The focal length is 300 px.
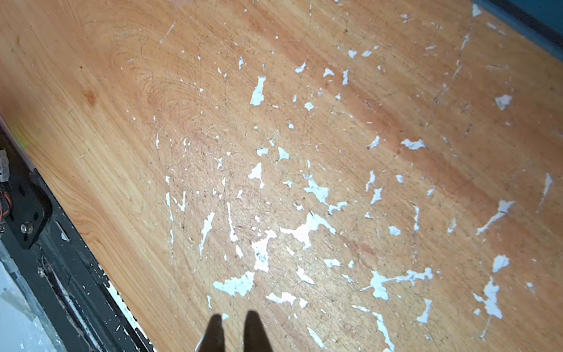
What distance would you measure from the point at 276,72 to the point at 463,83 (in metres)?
0.11

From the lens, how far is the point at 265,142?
0.22 m

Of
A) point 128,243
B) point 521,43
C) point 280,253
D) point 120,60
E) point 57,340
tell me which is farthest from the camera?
point 57,340

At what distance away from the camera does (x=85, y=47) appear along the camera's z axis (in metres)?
0.26

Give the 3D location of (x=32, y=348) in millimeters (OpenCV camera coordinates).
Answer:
(-310, 201, 341)

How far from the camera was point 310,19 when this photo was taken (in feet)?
0.64

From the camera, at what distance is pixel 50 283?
0.31m

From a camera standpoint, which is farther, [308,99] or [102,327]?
[102,327]

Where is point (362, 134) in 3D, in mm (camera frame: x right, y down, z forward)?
(49, -25, 197)

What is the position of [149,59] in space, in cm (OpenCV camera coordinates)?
(-11.3, -9.3, 23.8)

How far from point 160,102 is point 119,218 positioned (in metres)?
0.11

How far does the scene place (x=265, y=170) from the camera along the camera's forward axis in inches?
8.62

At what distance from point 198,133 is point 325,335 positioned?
0.17m

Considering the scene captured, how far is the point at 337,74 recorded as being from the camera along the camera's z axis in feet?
0.64

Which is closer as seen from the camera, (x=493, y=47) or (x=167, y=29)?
(x=493, y=47)

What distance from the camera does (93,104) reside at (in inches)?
10.38

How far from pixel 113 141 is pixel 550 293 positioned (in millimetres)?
317

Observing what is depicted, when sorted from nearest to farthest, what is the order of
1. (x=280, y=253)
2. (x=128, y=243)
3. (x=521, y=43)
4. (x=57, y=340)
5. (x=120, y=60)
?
(x=521, y=43) < (x=280, y=253) < (x=120, y=60) < (x=128, y=243) < (x=57, y=340)

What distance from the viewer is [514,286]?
18.5cm

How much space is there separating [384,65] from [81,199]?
0.972 feet

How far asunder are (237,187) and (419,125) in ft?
0.41

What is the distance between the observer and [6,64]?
30.0cm
